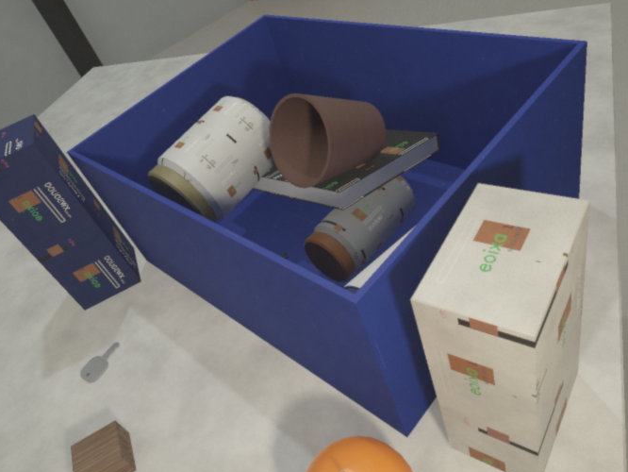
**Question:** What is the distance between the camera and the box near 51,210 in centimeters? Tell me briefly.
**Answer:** It's 55.3 cm away.

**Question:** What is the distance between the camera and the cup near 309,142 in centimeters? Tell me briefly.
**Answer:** It's 52.5 cm away.

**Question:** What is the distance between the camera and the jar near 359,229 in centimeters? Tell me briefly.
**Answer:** It's 51.7 cm away.

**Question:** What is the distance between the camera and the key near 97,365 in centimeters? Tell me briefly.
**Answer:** It's 56.4 cm away.

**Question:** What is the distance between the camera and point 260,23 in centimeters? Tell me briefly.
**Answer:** It's 67.3 cm away.

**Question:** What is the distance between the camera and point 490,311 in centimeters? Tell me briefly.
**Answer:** It's 26.2 cm away.

